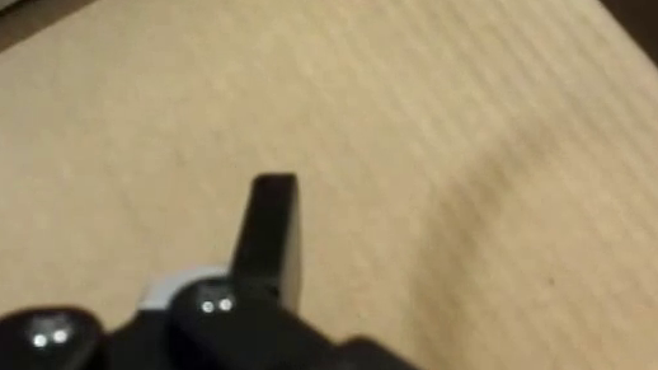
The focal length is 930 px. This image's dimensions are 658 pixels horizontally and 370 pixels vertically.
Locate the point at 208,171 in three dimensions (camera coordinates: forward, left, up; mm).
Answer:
(285, 36, 5)

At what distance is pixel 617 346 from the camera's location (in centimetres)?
25.7

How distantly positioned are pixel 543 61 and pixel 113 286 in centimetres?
14.6

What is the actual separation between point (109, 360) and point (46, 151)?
7.52 inches

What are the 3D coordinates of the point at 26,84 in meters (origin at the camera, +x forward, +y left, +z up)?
(0.300, 0.096, 0.032)

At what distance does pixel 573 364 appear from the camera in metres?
0.257

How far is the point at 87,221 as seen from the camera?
0.932 ft

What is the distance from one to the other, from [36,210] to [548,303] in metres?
0.154

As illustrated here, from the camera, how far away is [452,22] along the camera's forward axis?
29.2cm

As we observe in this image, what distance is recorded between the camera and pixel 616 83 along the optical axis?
0.281m

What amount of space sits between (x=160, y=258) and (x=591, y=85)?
0.458 feet

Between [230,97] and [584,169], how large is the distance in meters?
0.111

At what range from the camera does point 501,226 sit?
27.1 centimetres

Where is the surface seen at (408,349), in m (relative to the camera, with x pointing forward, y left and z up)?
(0.263, -0.022, -0.045)

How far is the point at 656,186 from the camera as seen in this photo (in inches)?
10.62

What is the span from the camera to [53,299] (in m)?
0.278

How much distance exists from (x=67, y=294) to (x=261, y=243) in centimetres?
16.1

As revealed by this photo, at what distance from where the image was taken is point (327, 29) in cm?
29.6
